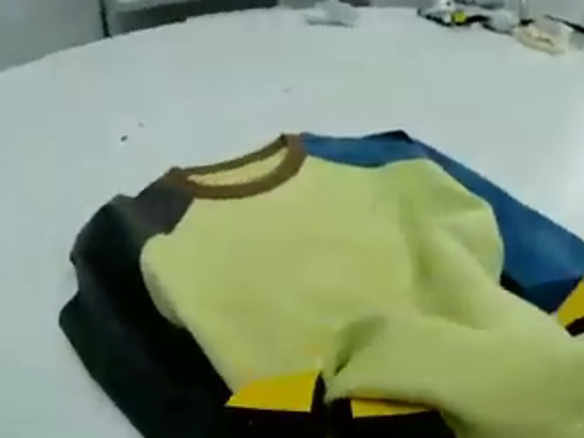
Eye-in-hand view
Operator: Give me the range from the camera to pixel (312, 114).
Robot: Roughly 17.5in from the viewpoint.
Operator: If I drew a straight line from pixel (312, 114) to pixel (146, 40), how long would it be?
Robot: Looks like 21.4in.
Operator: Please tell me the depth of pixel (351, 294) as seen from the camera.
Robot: Roughly 9.4in from the viewpoint.
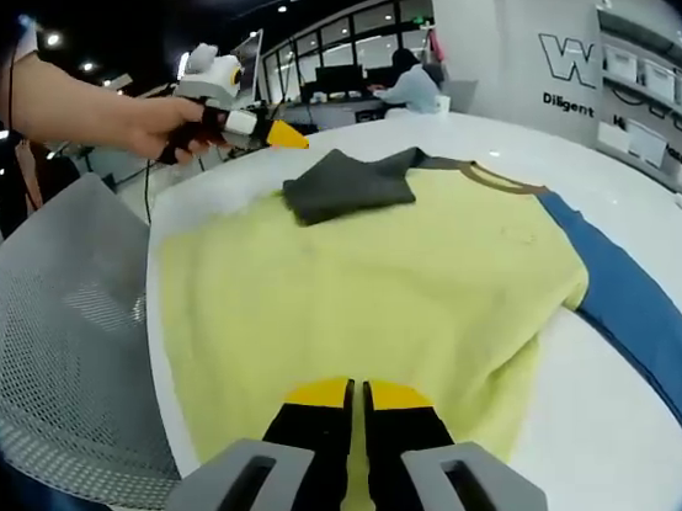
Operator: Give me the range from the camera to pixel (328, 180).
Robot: Roughly 11.7in from the viewpoint.
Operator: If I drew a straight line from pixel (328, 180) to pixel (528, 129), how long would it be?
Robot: Looks like 34.6in.
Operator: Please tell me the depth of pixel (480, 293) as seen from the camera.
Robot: Roughly 6.2in from the viewpoint.
